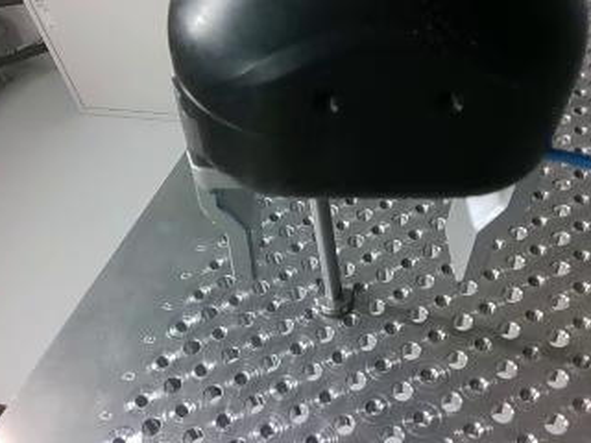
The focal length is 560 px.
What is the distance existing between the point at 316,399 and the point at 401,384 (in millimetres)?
37

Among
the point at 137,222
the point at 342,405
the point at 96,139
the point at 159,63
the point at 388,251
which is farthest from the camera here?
the point at 96,139

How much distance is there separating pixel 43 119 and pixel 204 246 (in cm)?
167.1

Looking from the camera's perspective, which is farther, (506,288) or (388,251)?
(388,251)

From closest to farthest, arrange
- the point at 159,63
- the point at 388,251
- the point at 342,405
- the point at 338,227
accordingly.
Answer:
the point at 342,405, the point at 388,251, the point at 338,227, the point at 159,63

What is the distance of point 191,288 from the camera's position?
0.293 m

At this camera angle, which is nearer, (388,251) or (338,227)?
(388,251)

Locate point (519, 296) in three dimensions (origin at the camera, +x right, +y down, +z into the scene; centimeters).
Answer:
(10.5, 3.5, 25.8)

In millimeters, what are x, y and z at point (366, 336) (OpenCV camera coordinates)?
(33, 53, 256)

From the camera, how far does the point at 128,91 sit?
1.643 metres

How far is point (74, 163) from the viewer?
1.598 m

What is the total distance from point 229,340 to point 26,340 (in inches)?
42.74

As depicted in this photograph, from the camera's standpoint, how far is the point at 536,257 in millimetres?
272

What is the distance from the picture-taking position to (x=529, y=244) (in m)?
0.278

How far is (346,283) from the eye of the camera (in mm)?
280

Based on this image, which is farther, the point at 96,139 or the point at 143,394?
the point at 96,139

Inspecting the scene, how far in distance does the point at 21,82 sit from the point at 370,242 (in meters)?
1.990

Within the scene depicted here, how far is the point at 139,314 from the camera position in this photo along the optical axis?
0.286m

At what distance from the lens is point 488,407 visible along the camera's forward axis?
0.223m

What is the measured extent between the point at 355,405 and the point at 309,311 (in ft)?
0.177

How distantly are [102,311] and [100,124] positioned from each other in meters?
1.534

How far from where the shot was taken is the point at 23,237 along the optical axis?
142.1 cm

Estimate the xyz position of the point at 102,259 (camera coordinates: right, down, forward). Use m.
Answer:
(-0.448, 0.089, 1.321)
